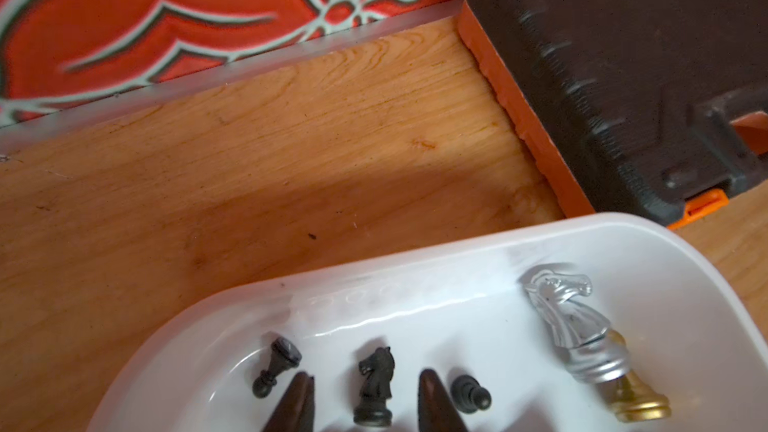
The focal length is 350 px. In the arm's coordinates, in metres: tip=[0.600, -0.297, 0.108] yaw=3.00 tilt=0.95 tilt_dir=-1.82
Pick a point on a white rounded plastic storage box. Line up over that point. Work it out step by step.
White rounded plastic storage box: pixel (367, 305)
Going straight down, the gripper lands at: (340, 383)
Gap right in the image ≈ 0.011 m
Gap up in the image ≈ 0.032 m
Image right, in the arm's axes = (cos(yaw), sin(yaw)) = (cos(3.00), sin(3.00)) = (-0.990, 0.141)
Image up, in the arm's axes = (-sin(yaw), cos(yaw)) = (-0.141, -0.990)
Move = gap right × image right + gap up × image up = 0.011 × (-0.990, 0.141) + 0.032 × (-0.141, -0.990) = (-0.015, -0.030) m
Goal = tip + move = (0.600, -0.297) + (-0.015, -0.030) = (0.585, -0.327) m
Distance to move = √((-0.015)² + (-0.030)²) = 0.034 m
Already lined up (within 0.02 m)? 0.034 ≥ 0.02, so no
